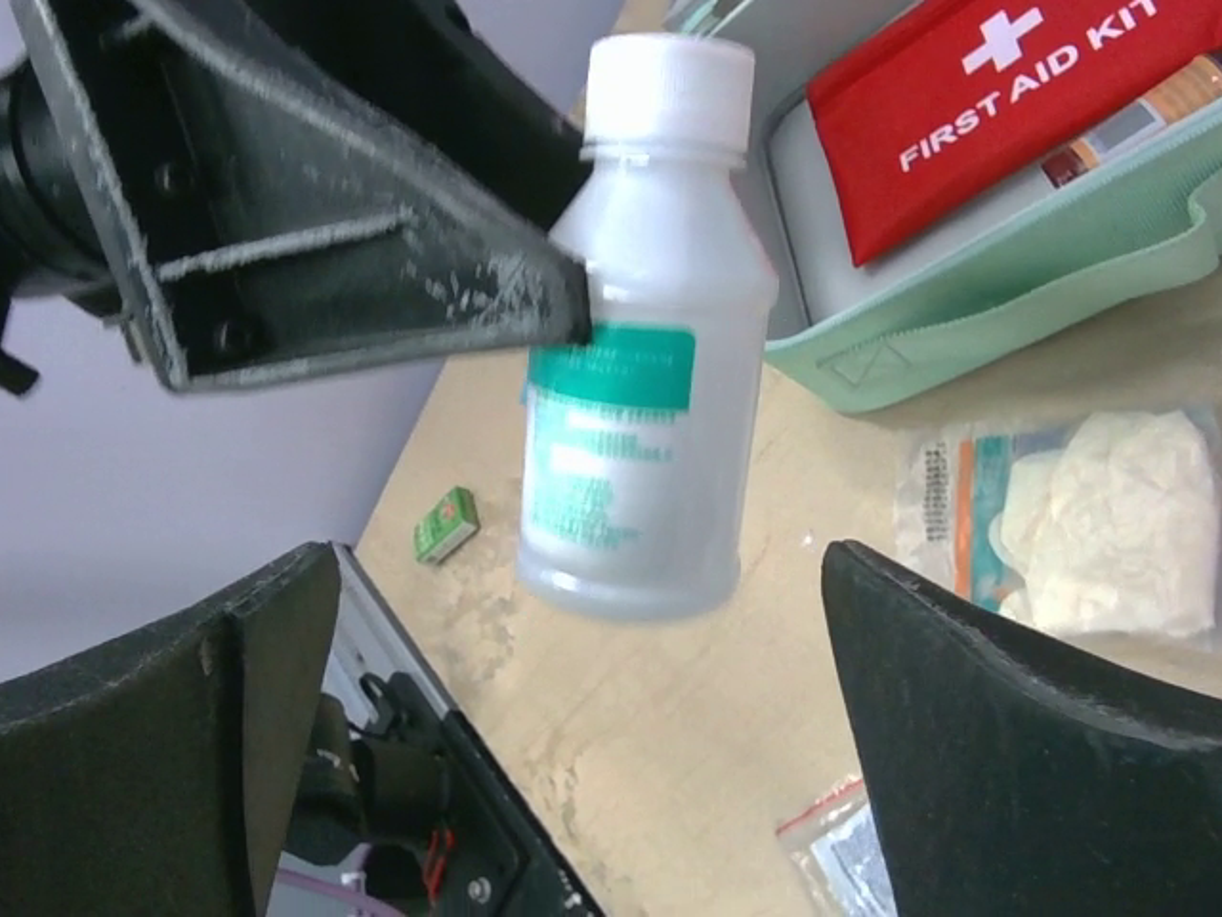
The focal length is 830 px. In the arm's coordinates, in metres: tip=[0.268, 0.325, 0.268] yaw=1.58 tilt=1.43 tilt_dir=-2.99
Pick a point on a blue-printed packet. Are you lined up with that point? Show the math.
Blue-printed packet: pixel (1064, 572)
Spot straight below the gripper: (579, 556)
Error right in the picture: about 0.015 m
Error up in the picture: about 0.055 m
Picture right, in the arm's axes = (cos(yaw), sin(yaw)) = (cos(1.58), sin(1.58)) = (-0.009, 1.000)
Picture up, in the arm's axes = (-sin(yaw), cos(yaw)) = (-1.000, -0.009)
Move = error right * picture right + error up * picture up = 0.015 * (-0.009, 1.000) + 0.055 * (-1.000, -0.009) = (-0.055, 0.015) m
Goal = tip + move = (0.268, 0.325) + (-0.055, 0.015) = (0.213, 0.340) m
Length of the move = sqrt((-0.055)^2 + 0.015^2) = 0.057 m
Lined up (within 0.02 m)? 0.057 >= 0.02, so no
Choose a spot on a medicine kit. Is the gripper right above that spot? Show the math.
Medicine kit: pixel (1047, 249)
Spot straight below the gripper: (579, 556)
Error right in the picture: about 0.054 m
Error up in the picture: about 0.150 m
Picture right, in the arm's axes = (cos(yaw), sin(yaw)) = (cos(1.58), sin(1.58)) = (-0.009, 1.000)
Picture up, in the arm's axes = (-sin(yaw), cos(yaw)) = (-1.000, -0.009)
Move = error right * picture right + error up * picture up = 0.054 * (-0.009, 1.000) + 0.150 * (-1.000, -0.009) = (-0.150, 0.053) m
Goal = tip + move = (0.268, 0.325) + (-0.150, 0.053) = (0.118, 0.378) m
Length of the move = sqrt((-0.150)^2 + 0.053^2) = 0.159 m
Lined up (within 0.02 m)? 0.159 >= 0.02, so no
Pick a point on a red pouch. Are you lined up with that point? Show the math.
Red pouch: pixel (986, 77)
Spot straight below the gripper: (579, 556)
Error right in the picture: about 0.047 m
Error up in the picture: about 0.282 m
Picture right, in the arm's axes = (cos(yaw), sin(yaw)) = (cos(1.58), sin(1.58)) = (-0.009, 1.000)
Picture up, in the arm's axes = (-sin(yaw), cos(yaw)) = (-1.000, -0.009)
Move = error right * picture right + error up * picture up = 0.047 * (-0.009, 1.000) + 0.282 * (-1.000, -0.009) = (-0.282, 0.044) m
Goal = tip + move = (0.268, 0.325) + (-0.282, 0.044) = (-0.014, 0.369) m
Length of the move = sqrt((-0.282)^2 + 0.044^2) = 0.285 m
Lined up (within 0.02 m)? 0.285 >= 0.02, so no
